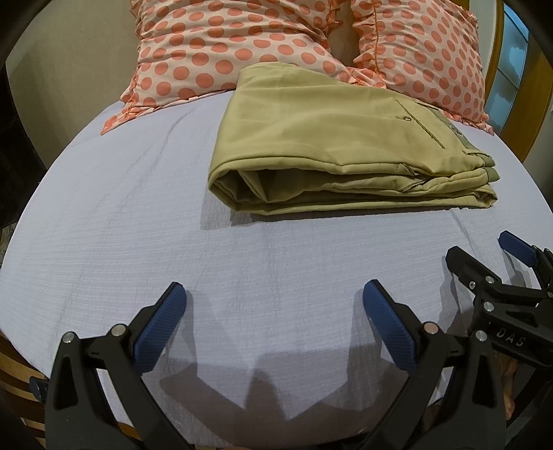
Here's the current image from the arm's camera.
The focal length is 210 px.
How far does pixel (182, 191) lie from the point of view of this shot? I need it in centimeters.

16.4 centimeters

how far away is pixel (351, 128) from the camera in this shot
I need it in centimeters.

16.3 centimeters

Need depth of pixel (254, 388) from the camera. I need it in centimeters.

8.6 centimeters

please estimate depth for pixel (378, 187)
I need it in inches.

5.4 inches

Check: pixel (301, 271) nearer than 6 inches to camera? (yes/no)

yes

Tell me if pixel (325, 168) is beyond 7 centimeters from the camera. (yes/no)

yes

